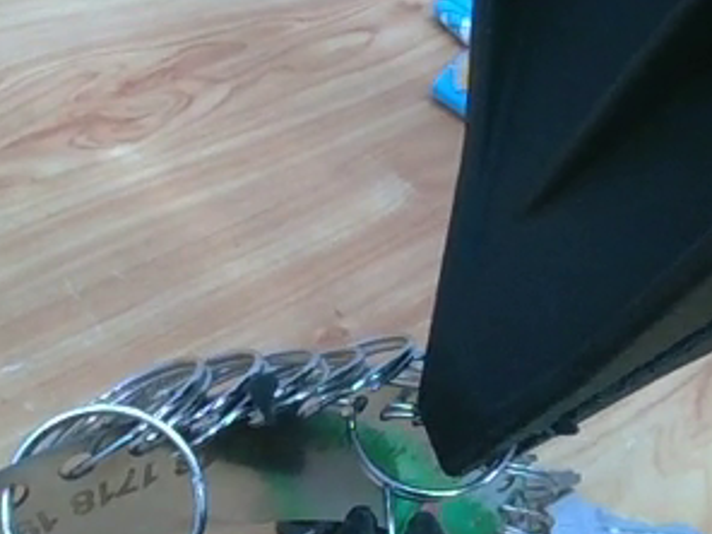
the spot at (402, 78) to the spot at (696, 119) depth separation: 27.0 cm.
dist the spot at (402, 78) to the spot at (383, 313): 11.9 cm.
the spot at (323, 446) camera depth: 15.4 cm.
